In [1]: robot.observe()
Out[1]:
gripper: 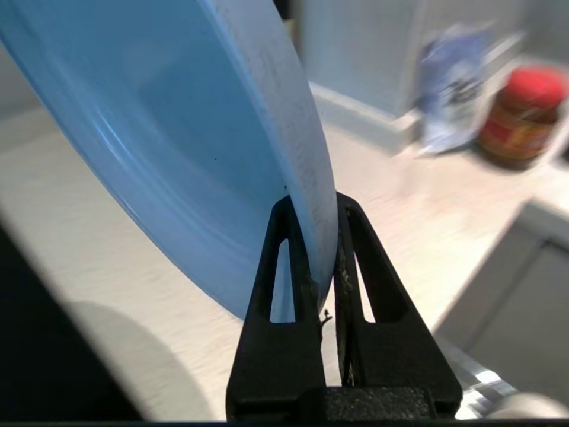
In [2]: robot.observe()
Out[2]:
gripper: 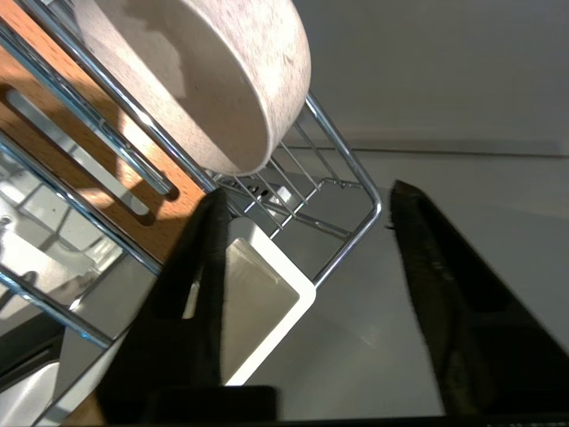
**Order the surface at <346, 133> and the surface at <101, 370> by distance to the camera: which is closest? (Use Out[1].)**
the surface at <101, 370>

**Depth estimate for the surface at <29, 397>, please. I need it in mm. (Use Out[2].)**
about 499 mm

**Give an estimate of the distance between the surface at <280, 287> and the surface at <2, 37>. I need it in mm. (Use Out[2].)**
about 193 mm

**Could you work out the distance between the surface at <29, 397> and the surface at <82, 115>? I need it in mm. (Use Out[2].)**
about 495 mm

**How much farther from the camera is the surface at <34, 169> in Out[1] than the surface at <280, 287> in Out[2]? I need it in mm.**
257 mm

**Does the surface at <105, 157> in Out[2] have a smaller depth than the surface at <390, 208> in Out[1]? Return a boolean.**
true

